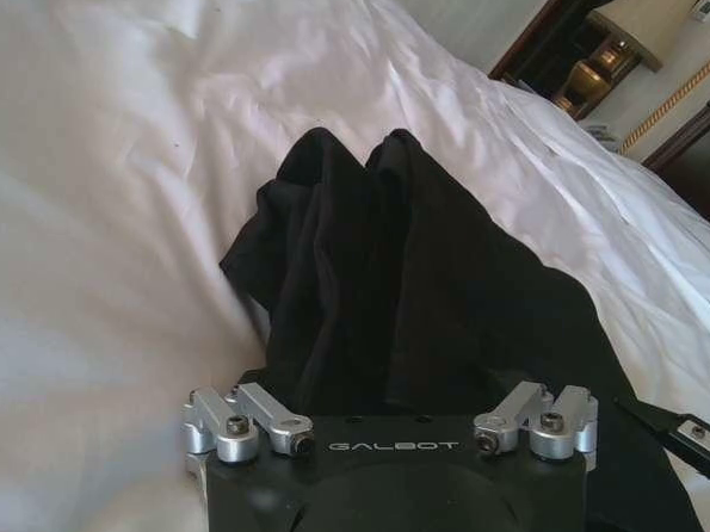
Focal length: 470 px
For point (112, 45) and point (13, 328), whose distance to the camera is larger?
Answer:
Point (112, 45).
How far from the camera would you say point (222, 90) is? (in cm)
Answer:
32.1 cm.
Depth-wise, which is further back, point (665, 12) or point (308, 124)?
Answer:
Point (665, 12).
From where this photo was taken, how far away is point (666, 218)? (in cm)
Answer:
94.9 cm.
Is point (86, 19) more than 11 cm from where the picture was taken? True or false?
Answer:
True.
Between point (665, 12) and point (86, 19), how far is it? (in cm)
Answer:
251.8 cm.
